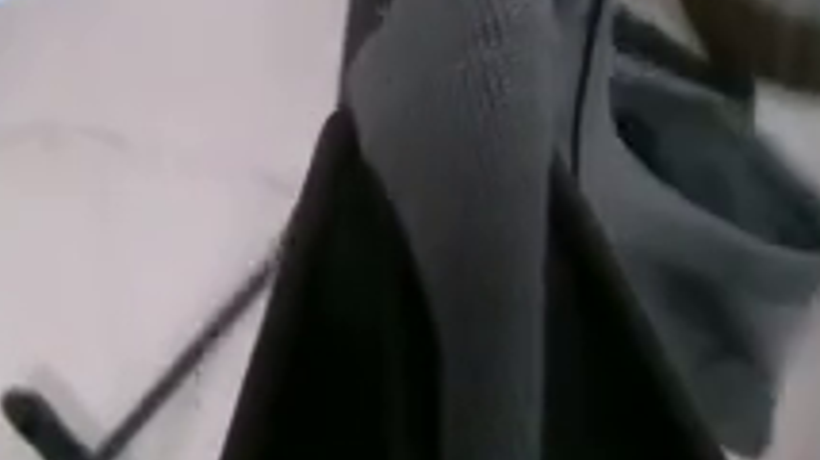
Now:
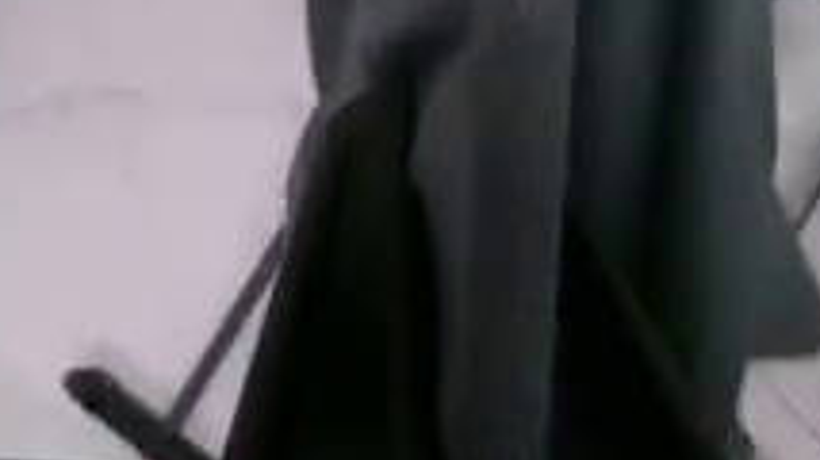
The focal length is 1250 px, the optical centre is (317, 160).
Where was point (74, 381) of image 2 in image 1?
[11, 402]
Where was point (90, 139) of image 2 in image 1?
[67, 174]
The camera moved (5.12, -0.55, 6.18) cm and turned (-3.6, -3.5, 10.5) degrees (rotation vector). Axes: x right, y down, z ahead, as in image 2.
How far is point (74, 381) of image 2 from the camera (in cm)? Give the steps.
In image 1: (11, 402)
Lens distortion: small
With the camera's turn undone = (11, 402) rotated by (3.6, 3.5, -10.5) degrees = (134, 363)
Parallax in x = 134 - 74 = 60 px
Pixels from centre = 134 - 317 = -183 px
Depth = (focal length × move right - pixels from centre × move ahead) / parallax = (1250 × 5.12 - (-183) × 6.18) / 60 = (6400 - (-1130.94)) / 60 = 7530.94 / 60 = 125.5 cm
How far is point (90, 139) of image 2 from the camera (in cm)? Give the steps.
In image 1: (67, 174)
Lens distortion: small
With the camera's turn undone = (67, 174) rotated by (3.6, 3.5, -10.5) degrees = (145, 134)
Parallax in x = 145 - 90 = 55 px
Pixels from centre = 145 - 317 = -172 px
Depth = (focal length × move right - pixels from centre × move ahead) / parallax = (1250 × 5.12 - (-172) × 6.18) / 55 = (6400 - (-1062.96)) / 55 = 7462.96 / 55 = 135.7 cm
